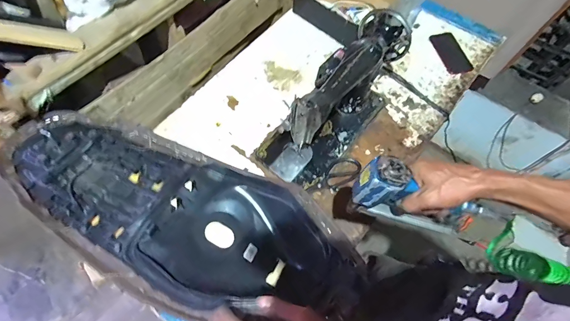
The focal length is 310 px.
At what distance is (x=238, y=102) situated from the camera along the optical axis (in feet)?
2.819

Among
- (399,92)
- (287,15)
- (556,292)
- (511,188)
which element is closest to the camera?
(556,292)

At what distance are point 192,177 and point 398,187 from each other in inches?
16.24

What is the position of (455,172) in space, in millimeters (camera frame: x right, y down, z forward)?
(232, 17, 440)

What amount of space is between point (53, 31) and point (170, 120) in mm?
305

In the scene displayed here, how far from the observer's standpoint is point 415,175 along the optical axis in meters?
0.464

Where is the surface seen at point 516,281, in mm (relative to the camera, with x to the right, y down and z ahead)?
(224, 118, 311)

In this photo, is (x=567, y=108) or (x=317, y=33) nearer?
(x=317, y=33)

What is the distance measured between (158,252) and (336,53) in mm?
638

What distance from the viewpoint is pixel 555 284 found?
270mm

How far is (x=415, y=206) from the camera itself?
17.82 inches

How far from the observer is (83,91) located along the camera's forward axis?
82.2cm

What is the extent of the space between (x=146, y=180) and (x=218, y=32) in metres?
0.591

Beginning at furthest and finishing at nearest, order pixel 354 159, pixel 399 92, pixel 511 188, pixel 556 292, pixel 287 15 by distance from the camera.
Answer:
pixel 287 15, pixel 399 92, pixel 354 159, pixel 511 188, pixel 556 292

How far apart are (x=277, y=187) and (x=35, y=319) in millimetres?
1406

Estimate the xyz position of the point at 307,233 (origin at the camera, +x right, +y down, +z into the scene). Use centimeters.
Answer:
(4.1, 14.1, 59.6)

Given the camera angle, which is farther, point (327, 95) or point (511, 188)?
point (327, 95)

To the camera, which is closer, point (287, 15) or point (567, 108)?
point (287, 15)

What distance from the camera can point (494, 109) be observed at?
1.365 metres

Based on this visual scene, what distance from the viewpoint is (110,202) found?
646 mm

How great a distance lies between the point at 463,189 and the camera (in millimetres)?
432

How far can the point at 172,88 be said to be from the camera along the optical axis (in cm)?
100.2

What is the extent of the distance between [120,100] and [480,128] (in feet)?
4.817
